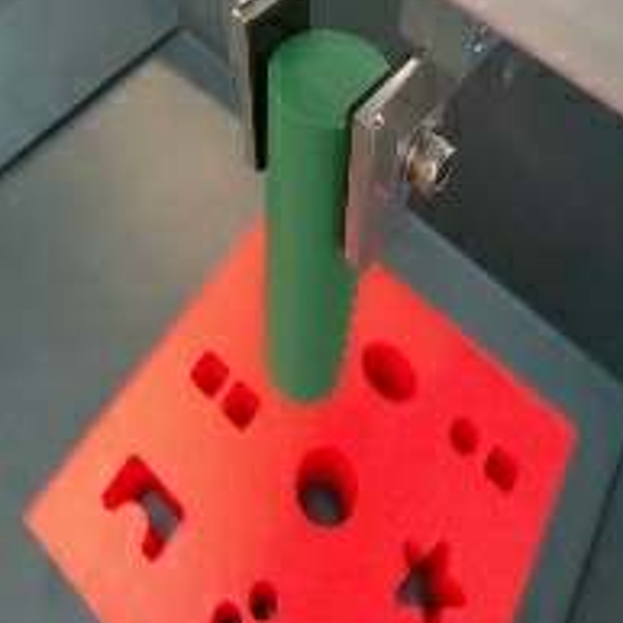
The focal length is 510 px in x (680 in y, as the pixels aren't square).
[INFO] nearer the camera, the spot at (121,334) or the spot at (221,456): the spot at (221,456)
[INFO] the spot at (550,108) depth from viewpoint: 13 inches
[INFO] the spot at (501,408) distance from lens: 13 inches
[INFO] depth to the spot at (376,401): 12 inches
